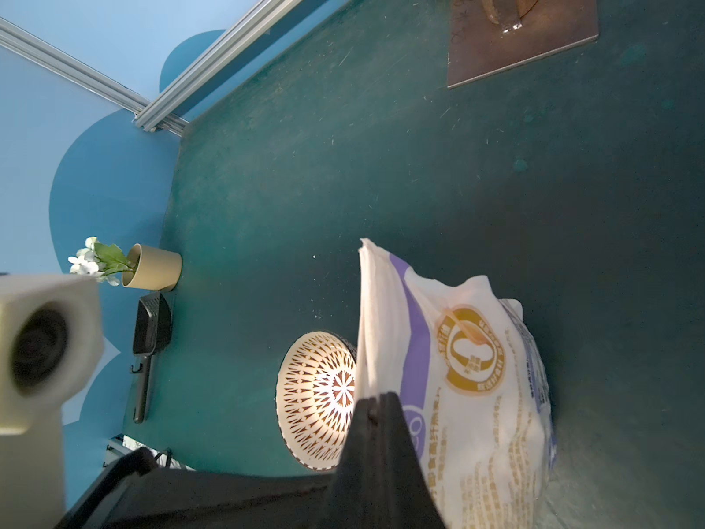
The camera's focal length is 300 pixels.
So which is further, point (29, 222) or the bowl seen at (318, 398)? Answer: point (29, 222)
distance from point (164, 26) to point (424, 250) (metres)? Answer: approx. 0.692 metres
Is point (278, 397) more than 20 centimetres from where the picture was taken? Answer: yep
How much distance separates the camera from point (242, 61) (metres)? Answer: approx. 0.610 metres
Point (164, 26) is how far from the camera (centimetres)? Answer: approx. 59.9 centimetres
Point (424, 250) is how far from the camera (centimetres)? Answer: approx. 31.5 centimetres
